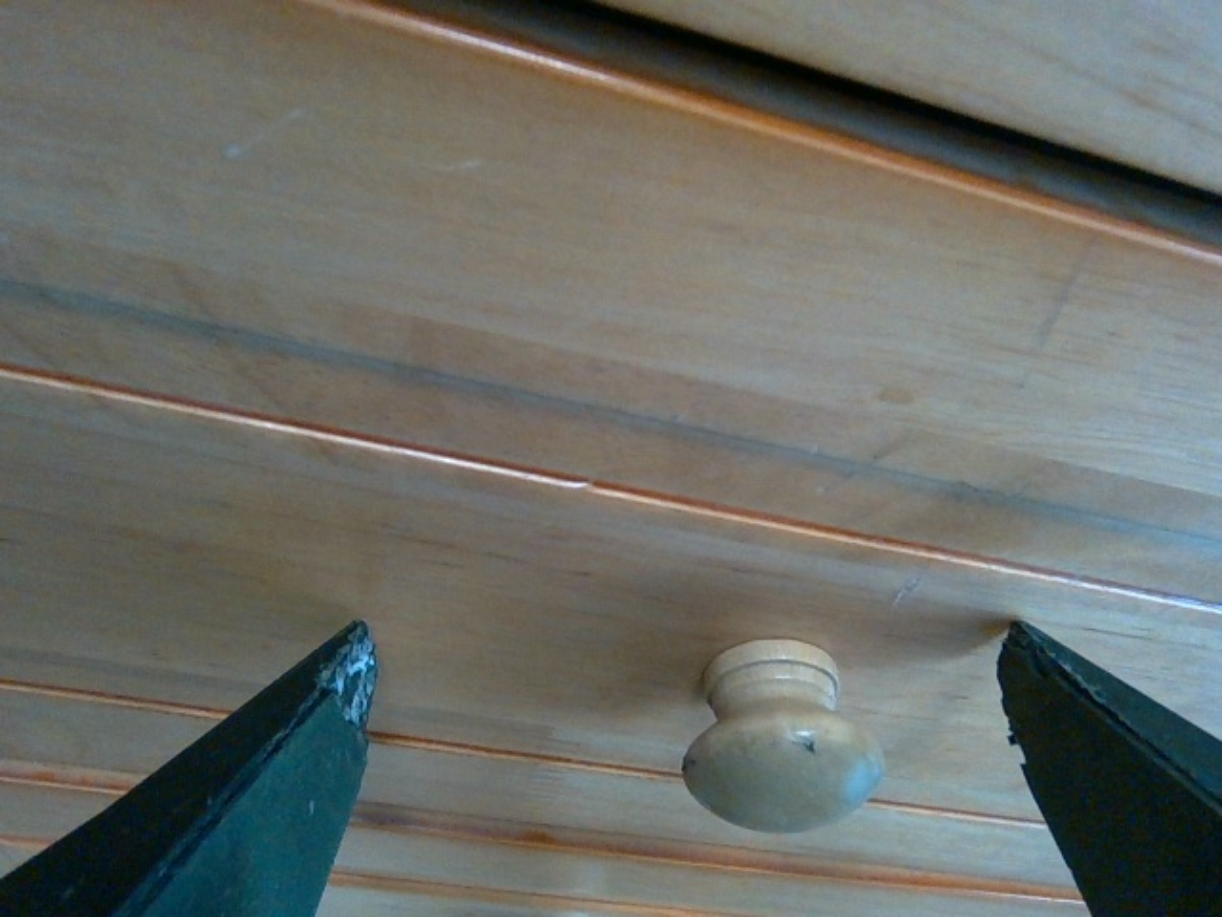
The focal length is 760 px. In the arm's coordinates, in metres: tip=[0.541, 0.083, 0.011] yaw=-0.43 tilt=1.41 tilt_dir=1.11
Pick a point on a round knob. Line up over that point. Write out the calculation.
Round knob: pixel (779, 742)
Where the gripper would land: (671, 638)
Offset right in the picture ~ 0.012 m
Offset up in the picture ~ -0.014 m
Picture right, in the arm's axes = (cos(yaw), sin(yaw)) = (cos(-0.43), sin(-0.43)) = (0.909, -0.417)
Picture up, in the arm's axes = (-sin(yaw), cos(yaw)) = (0.417, 0.909)
Move = offset right * picture right + offset up * picture up = 0.012 * (0.909, -0.417) + (-0.014) * (0.417, 0.909) = (0.005, -0.018) m
Target = tip + move = (0.541, 0.083) + (0.005, -0.018) = (0.546, 0.065) m
Distance to move = sqrt(0.005**2 + (-0.018)**2) = 0.019 m
Lined up before moving (within 0.02 m)? 0.019 < 0.02, so yes
